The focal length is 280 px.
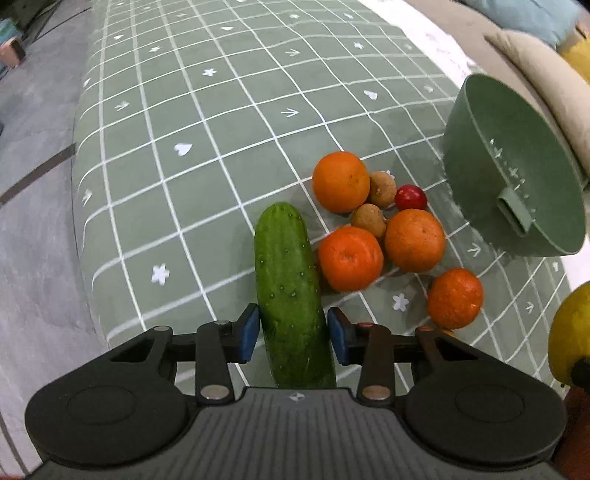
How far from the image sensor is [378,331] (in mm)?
97

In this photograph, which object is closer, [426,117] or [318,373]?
[318,373]

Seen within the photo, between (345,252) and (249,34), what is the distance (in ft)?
0.976

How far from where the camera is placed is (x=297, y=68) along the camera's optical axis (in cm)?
25.2

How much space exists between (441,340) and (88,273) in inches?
9.20

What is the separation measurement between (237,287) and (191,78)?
21.8 centimetres

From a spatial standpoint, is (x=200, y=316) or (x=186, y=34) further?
(x=186, y=34)

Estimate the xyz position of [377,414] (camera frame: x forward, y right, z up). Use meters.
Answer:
(0.054, 0.019, -0.039)

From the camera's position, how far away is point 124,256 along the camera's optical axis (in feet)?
0.571

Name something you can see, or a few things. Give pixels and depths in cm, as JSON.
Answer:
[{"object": "cucumber", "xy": [289, 292], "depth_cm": 14.2}]

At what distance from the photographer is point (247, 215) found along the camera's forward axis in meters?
0.197

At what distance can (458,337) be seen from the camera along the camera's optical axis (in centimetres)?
19.2

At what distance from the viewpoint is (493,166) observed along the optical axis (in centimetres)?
14.6

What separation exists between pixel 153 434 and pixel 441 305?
18.3cm

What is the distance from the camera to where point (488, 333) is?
19.6 centimetres

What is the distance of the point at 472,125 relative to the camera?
15.5 cm

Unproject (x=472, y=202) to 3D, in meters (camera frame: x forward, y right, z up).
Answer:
(0.187, 0.142, 0.035)

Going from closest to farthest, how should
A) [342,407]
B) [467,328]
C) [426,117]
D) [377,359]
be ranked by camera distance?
[342,407], [377,359], [467,328], [426,117]
